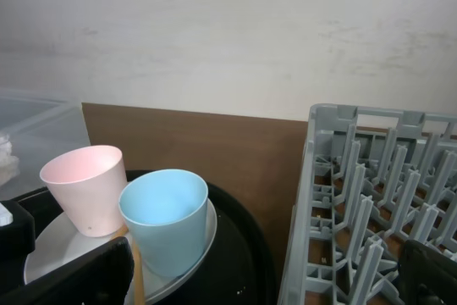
Along where the gripper points, the separation between its tips and the shallow black tray near [233, 280] is 120 millimetres.
In the camera picture, the jaws need to travel toward the shallow black tray near [233, 280] by going down.
In the left-right direction, the pink cup near [79, 191] is displaced from the claw by 178 millimetres left.
The along-axis distance from the fingertips to the small blue cup near [163, 199] works out to 160 millimetres.
In the pointing direction, the distance still to close between the jaws and the pale plate near [62, 245] is 151 millimetres.
